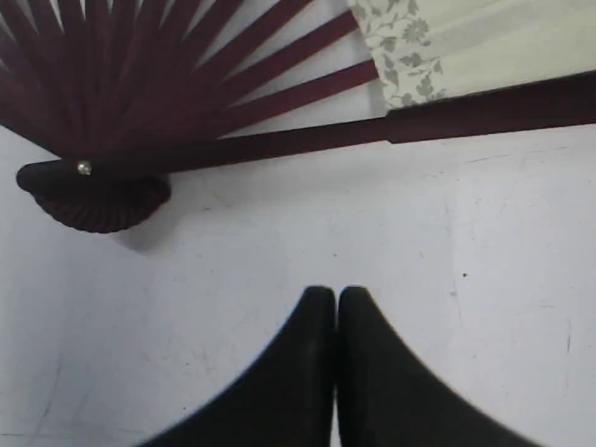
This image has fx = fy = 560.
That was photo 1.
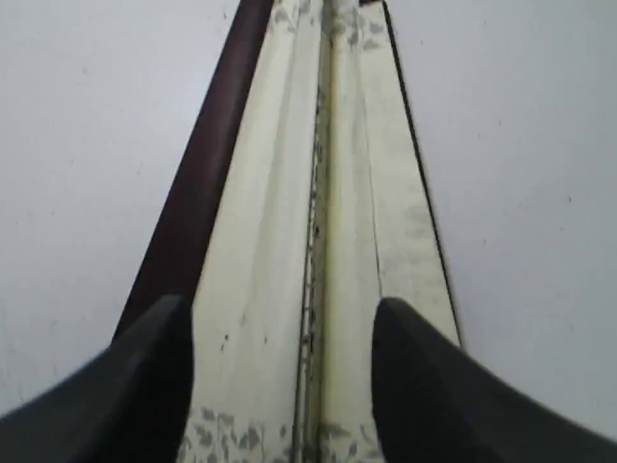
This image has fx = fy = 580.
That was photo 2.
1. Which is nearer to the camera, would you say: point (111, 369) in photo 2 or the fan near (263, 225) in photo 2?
point (111, 369) in photo 2
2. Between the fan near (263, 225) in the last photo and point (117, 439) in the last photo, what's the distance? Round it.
0.16 m
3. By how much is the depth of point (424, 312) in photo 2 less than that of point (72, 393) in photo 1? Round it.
0.04 m
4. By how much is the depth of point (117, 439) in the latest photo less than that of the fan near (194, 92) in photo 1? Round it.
0.15 m
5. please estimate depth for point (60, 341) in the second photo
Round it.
0.23 m
